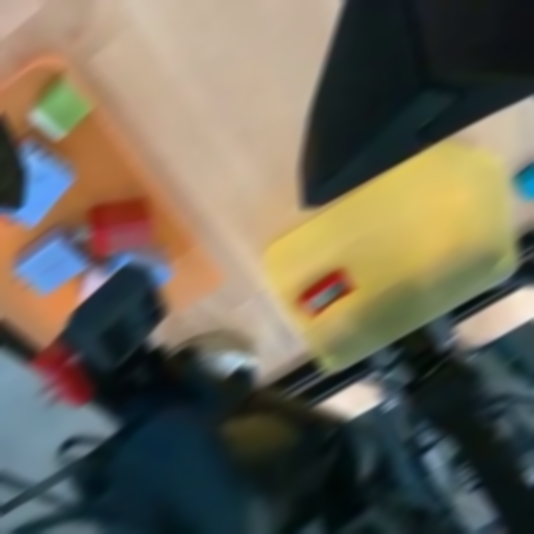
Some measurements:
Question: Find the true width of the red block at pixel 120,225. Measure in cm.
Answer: 5.5 cm

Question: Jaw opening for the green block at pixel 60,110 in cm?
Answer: 4.2 cm

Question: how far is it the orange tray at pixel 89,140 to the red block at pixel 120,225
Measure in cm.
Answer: 7.8 cm

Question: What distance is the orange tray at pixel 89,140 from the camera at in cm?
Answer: 41.9 cm

